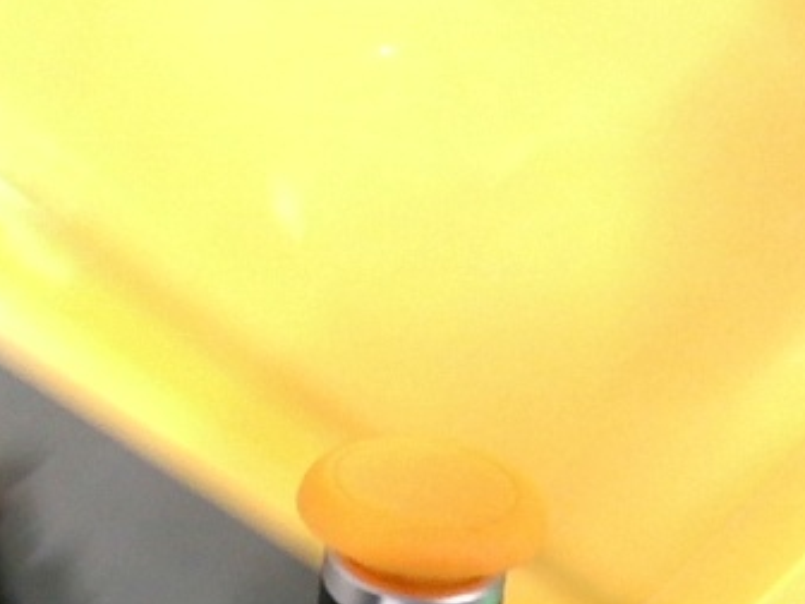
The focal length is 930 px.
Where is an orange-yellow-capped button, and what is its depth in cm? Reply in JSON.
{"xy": [415, 509], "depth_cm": 14.2}
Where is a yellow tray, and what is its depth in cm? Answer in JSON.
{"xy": [684, 149], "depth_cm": 28.1}
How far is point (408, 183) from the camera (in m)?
0.282
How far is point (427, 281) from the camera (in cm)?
29.3
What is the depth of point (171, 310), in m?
0.293
